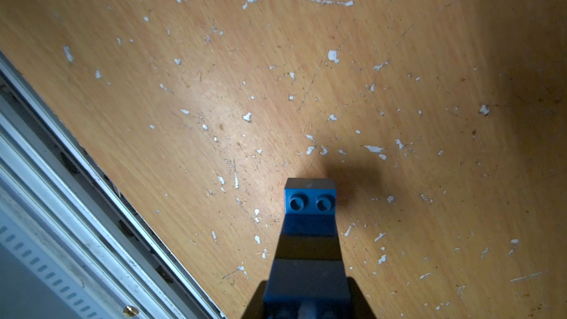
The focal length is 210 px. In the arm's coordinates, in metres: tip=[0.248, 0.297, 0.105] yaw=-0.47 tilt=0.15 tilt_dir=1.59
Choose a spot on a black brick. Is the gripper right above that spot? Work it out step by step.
Black brick: at (308, 277)
Where the gripper would land: (301, 291)
Gap right in the picture ≈ 0.003 m
Gap up in the picture ≈ 0.015 m
Picture right, in the arm's axes = (cos(yaw), sin(yaw)) = (cos(-0.47), sin(-0.47)) = (0.892, -0.453)
Picture up, in the arm's axes = (-sin(yaw), cos(yaw)) = (0.453, 0.892)
Move = gap right * picture right + gap up * picture up = 0.003 * (0.892, -0.453) + 0.015 * (0.453, 0.892) = (0.009, 0.012) m
New position = tip + move = (0.248, 0.297) + (0.009, 0.012) = (0.257, 0.309) m
Length of the move = sqrt(0.009^2 + 0.012^2) = 0.015 m
Lined up (within 0.02 m)? 0.015 < 0.02, so yes
